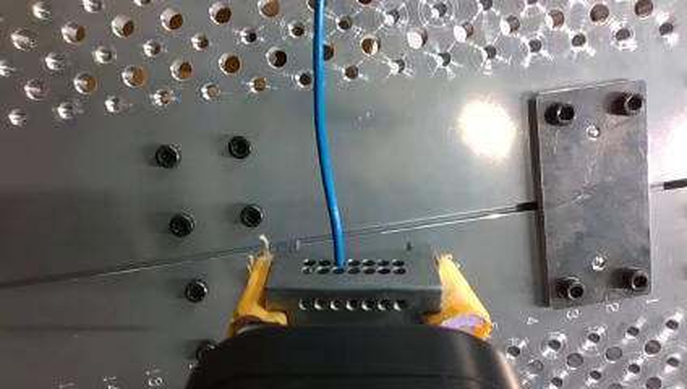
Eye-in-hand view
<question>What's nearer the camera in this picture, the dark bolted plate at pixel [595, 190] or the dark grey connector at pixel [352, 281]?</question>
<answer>The dark grey connector.</answer>
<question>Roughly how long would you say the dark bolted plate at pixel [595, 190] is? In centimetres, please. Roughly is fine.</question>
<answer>Around 10 centimetres.</answer>
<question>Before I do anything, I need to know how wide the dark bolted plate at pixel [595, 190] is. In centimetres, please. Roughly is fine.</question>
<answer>Around 5 centimetres.</answer>
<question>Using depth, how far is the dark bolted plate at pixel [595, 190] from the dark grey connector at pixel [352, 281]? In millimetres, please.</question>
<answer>Around 156 millimetres.</answer>
